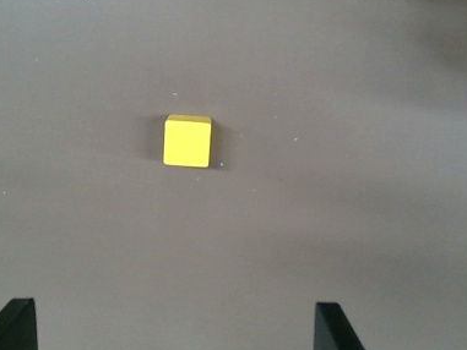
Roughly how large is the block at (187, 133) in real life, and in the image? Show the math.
Physical size ≈ 5.7 cm
Edge pixels: (186, 166), (189, 115)
Apparent size = √((189 − 186)² + (166 − 115)²) = 51 px
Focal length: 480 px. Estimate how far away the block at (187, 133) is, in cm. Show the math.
Depth = focal length × physical size / apparent size = 480 × 5.7 / 51 = 53.6 cm
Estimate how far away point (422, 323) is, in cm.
60.4
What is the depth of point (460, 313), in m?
0.60
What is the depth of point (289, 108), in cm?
55.5
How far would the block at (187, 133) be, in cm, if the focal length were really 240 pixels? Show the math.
Depth = focal length × physical size / apparent size = 240 × 5.7 / 51 = 26.8 cm
